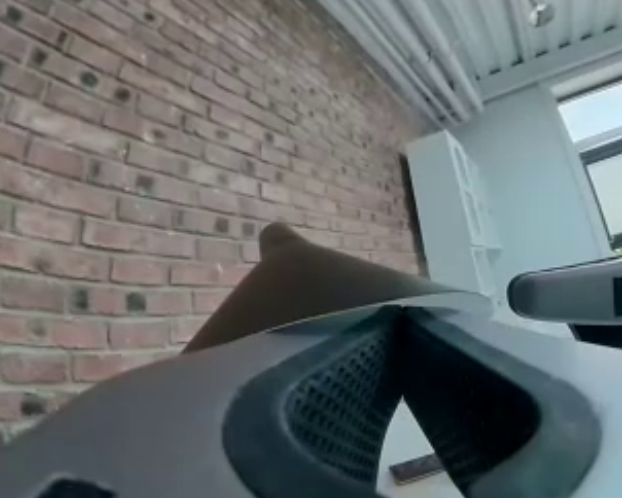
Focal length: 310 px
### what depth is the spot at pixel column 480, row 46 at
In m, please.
1.90 m.

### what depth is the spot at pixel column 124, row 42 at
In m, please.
0.60 m.

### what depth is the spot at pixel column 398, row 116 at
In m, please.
1.77 m.

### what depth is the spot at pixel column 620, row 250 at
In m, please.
1.88 m.

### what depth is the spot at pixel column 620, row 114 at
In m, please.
1.72 m.

